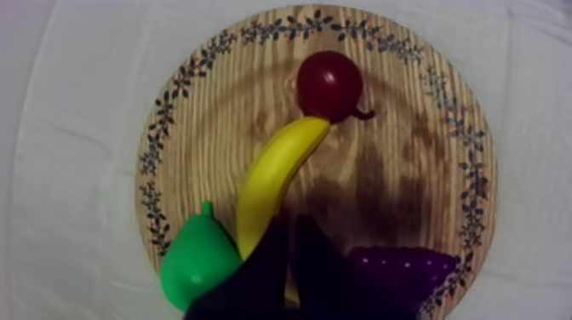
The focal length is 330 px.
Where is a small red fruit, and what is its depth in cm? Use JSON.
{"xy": [328, 84], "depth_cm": 23.2}
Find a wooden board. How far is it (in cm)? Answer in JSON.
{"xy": [401, 162], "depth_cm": 26.1}
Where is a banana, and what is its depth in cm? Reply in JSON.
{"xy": [271, 174], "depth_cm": 25.1}
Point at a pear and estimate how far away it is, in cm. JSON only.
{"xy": [197, 267], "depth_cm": 24.1}
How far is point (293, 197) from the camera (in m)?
0.282
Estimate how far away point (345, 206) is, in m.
0.272
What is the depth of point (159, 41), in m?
0.325
